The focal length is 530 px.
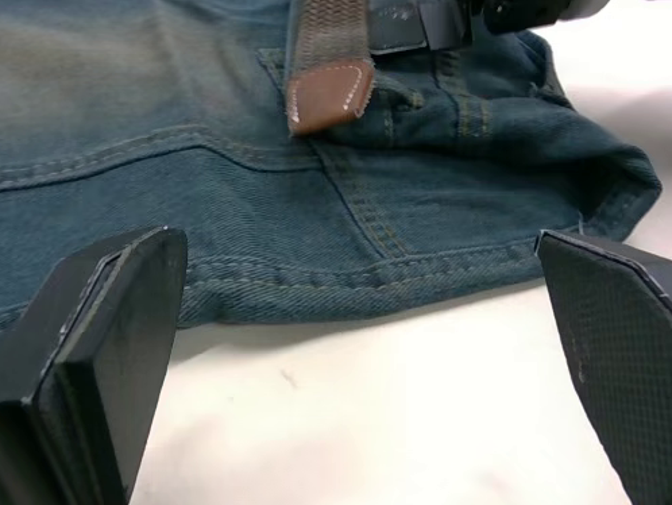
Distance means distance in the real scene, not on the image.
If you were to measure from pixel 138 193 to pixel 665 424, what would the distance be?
167mm

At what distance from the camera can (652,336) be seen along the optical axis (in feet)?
0.231

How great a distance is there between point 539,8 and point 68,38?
0.661 ft

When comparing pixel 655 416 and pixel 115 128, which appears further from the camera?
pixel 115 128

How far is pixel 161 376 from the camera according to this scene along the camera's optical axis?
0.275 ft

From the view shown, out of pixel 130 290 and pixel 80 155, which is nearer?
pixel 130 290

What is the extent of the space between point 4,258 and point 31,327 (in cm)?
12.3

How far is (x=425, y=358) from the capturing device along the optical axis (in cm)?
18.0

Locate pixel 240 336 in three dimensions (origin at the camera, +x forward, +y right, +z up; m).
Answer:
(0.172, -0.031, -0.027)

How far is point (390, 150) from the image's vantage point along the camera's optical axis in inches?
8.63

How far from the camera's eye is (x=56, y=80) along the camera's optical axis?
21.3cm

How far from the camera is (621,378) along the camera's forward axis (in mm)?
77

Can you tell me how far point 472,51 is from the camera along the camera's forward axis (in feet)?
0.821

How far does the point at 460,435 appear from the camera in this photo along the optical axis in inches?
6.44

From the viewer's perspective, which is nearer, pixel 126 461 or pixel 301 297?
pixel 126 461

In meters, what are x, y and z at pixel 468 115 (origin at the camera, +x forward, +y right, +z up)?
(0.217, 0.054, 0.056)

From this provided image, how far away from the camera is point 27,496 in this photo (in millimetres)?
58

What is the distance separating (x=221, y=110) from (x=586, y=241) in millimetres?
167

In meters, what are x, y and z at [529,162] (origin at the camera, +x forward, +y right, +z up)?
(0.224, 0.081, 0.038)

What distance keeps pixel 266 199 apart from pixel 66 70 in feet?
0.352

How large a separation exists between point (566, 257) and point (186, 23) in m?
0.224
